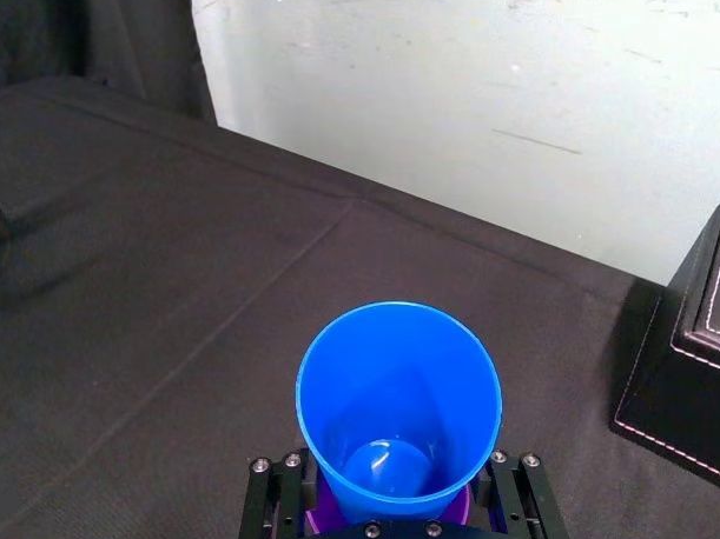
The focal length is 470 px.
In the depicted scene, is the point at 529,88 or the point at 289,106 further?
the point at 289,106

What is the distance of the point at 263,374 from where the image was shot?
316 millimetres

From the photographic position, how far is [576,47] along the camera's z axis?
21.21 inches

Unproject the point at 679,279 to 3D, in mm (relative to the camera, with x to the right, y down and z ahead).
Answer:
(204, 6, 293)

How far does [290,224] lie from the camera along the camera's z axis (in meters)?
0.436

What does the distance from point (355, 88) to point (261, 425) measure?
2.040 ft

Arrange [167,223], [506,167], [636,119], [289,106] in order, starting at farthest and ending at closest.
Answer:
[289,106]
[506,167]
[636,119]
[167,223]

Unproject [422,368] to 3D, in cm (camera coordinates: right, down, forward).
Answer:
(2.3, 3.6, 16.9)

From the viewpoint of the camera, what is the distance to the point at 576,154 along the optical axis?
0.612 m

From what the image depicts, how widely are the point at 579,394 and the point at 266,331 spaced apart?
220 mm

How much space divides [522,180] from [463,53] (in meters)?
0.197

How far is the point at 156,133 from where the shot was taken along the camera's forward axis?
57.3 cm

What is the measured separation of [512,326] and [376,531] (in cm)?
25.0

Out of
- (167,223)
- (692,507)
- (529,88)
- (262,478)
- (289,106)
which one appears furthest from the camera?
(289,106)

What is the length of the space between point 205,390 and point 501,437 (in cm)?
19.3

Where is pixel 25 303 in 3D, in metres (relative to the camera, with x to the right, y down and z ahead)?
(-0.268, 0.027, 0.369)

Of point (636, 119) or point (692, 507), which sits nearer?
point (692, 507)

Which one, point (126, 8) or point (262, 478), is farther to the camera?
point (126, 8)

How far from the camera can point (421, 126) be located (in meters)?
0.731

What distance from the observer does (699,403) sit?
0.231m

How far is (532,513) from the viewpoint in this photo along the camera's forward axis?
13.9 cm

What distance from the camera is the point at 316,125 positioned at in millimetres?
867

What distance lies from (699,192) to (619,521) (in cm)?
46.4
